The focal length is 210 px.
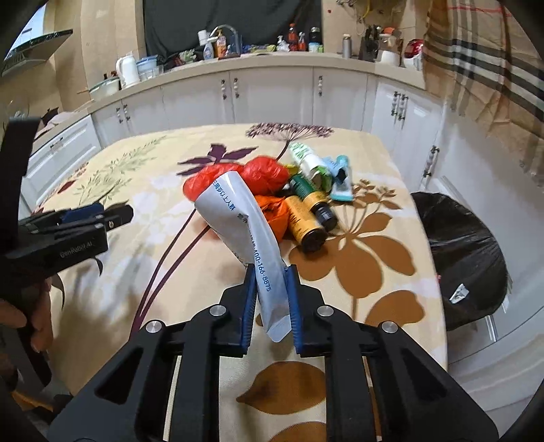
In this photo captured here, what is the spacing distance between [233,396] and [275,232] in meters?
0.125

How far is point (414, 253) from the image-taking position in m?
0.160

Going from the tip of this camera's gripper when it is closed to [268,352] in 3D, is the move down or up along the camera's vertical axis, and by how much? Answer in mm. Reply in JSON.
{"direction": "down", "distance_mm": 49}

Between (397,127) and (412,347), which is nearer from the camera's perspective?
(412,347)

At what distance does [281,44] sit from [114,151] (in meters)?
1.439

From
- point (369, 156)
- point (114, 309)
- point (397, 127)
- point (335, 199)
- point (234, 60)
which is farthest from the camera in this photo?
point (234, 60)

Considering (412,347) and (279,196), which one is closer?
(412,347)

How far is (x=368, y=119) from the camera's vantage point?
3.293ft

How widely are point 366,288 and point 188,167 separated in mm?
289

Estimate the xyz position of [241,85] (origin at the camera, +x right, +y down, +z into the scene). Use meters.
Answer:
(-0.167, -0.710, 0.940)

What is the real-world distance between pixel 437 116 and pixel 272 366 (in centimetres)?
75.4

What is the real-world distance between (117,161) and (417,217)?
553 mm

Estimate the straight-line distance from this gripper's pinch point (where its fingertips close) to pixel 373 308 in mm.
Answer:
78

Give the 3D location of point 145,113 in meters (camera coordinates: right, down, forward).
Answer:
(-0.819, -0.678, 1.036)

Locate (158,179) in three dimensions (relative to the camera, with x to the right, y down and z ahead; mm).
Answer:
(-173, -60, 280)

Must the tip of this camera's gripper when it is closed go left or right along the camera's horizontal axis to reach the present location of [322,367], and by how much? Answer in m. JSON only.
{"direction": "right", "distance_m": 0.030}

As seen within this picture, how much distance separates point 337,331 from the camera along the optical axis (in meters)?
0.064

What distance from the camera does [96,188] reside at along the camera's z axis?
286 millimetres

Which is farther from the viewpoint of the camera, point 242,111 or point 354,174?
point 242,111

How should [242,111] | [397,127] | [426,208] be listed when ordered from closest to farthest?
[426,208] < [397,127] < [242,111]

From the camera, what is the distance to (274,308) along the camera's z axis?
0.103 m

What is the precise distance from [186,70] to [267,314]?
123.3 centimetres

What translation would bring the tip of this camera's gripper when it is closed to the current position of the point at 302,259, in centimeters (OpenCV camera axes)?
(2.3, -0.4, 4.0)

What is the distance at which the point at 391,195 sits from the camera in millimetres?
220

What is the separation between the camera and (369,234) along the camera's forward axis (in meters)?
0.183

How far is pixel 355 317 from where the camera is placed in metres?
0.128

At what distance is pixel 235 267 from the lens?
0.167 meters
